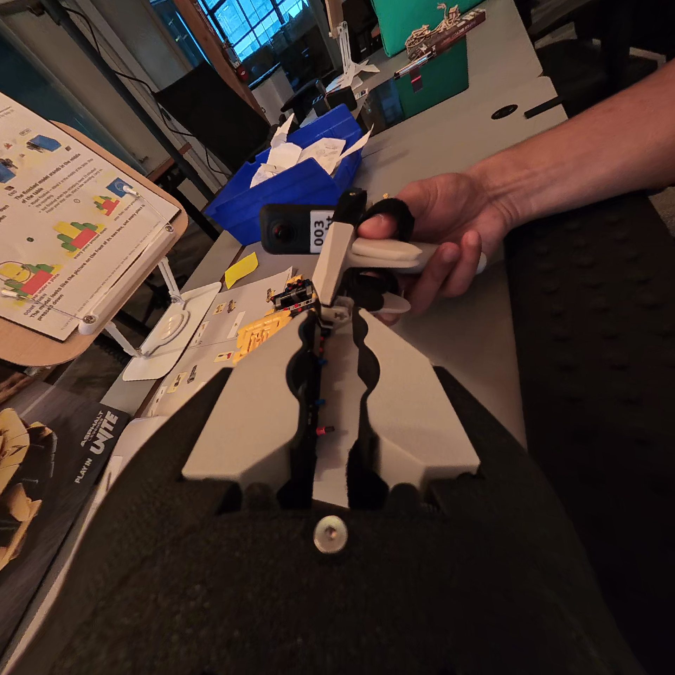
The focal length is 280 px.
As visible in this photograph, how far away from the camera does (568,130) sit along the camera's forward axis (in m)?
0.22

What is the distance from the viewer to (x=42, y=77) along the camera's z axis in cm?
304.3

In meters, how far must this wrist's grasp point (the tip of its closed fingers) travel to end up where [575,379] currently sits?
0.15

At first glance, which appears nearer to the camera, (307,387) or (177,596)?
(177,596)

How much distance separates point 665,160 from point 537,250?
97 millimetres

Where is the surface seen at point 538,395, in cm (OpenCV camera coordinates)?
(12.8, 3.7, 18.0)

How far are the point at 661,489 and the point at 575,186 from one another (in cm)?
21.6

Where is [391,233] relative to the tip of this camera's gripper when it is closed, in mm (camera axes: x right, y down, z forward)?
(35, -53, 31)

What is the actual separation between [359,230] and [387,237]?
0.062 feet

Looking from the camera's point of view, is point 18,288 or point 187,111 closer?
point 18,288

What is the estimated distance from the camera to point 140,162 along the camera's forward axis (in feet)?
12.31

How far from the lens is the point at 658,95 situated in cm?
20.3

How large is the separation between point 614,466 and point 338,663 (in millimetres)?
176

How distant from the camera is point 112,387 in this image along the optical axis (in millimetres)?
543

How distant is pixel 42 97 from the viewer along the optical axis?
3.04m

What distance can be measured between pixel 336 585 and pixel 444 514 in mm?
26

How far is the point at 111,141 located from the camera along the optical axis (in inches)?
138.21

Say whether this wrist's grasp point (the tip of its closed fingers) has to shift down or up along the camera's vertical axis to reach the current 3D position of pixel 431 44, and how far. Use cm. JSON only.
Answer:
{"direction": "up", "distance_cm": 85.0}

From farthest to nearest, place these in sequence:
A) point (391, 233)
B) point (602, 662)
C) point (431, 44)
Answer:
1. point (431, 44)
2. point (391, 233)
3. point (602, 662)

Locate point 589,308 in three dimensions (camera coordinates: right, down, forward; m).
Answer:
(0.171, -0.019, 0.192)

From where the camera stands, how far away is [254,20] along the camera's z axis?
484.2 centimetres

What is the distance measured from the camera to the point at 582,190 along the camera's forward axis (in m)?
0.23

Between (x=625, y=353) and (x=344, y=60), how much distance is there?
162.5 centimetres

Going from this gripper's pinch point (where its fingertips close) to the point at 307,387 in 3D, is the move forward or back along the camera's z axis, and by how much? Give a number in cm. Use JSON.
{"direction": "forward", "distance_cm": 12.0}

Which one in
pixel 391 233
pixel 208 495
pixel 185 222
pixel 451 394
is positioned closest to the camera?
pixel 208 495

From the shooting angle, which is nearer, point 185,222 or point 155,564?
point 155,564

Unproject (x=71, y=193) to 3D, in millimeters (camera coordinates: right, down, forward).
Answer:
(-389, -211, 414)
